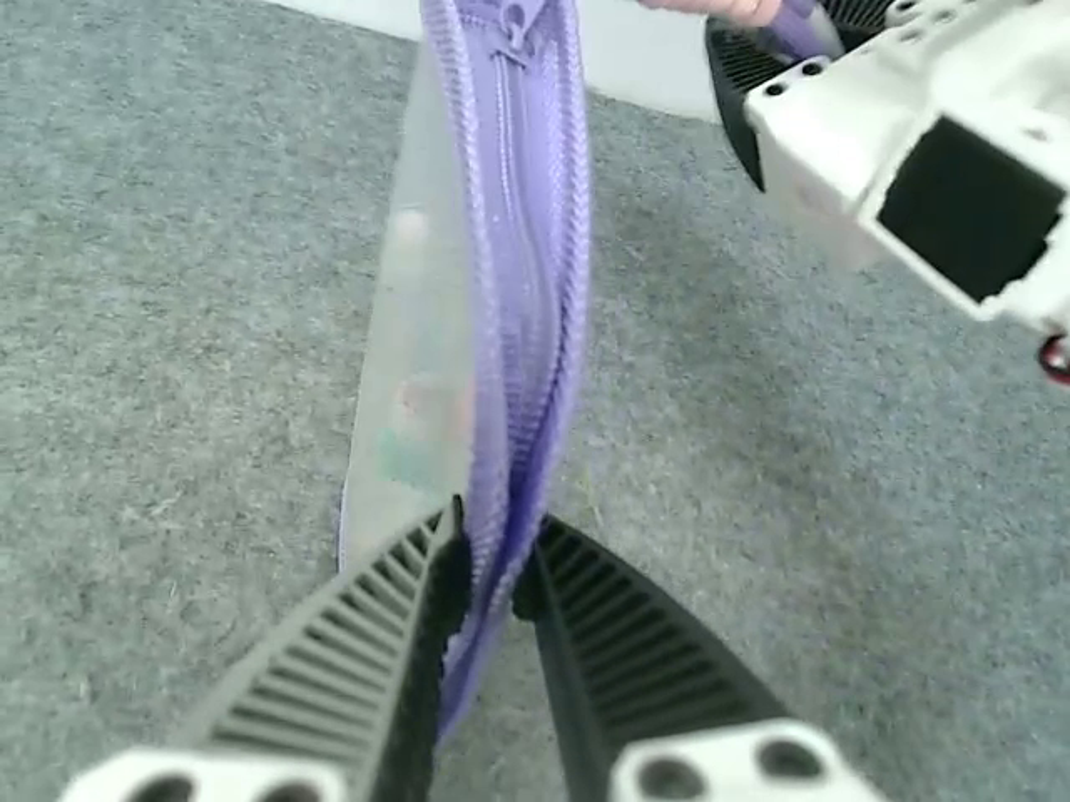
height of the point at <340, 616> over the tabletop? Its height is 7.7 inches.
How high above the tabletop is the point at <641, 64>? Its height is 0.9 inches.
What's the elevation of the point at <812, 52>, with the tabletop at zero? Its height is 7.6 inches.
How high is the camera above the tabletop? The camera is at 11.6 inches.
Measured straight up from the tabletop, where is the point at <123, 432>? Its height is 0.0 inches.
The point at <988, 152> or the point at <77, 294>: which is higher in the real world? The point at <988, 152> is higher.
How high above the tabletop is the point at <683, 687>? Its height is 8.6 inches.
